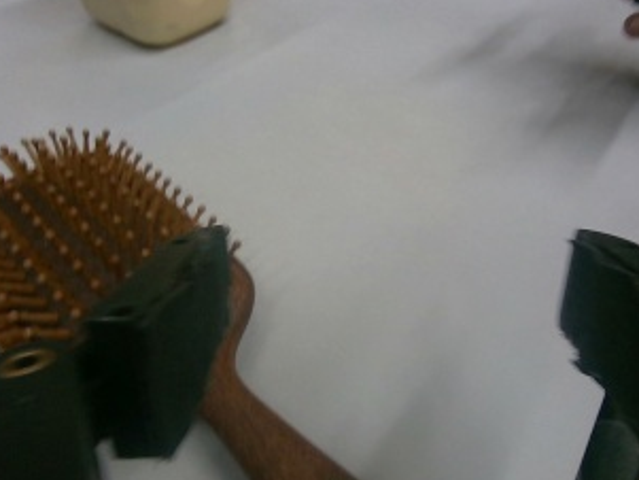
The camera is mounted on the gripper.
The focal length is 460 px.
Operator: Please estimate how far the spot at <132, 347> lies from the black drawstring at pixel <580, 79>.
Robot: no black drawstring in view
Operator: Find the hairbrush handle and give the pixel.
Robot: <255, 410>
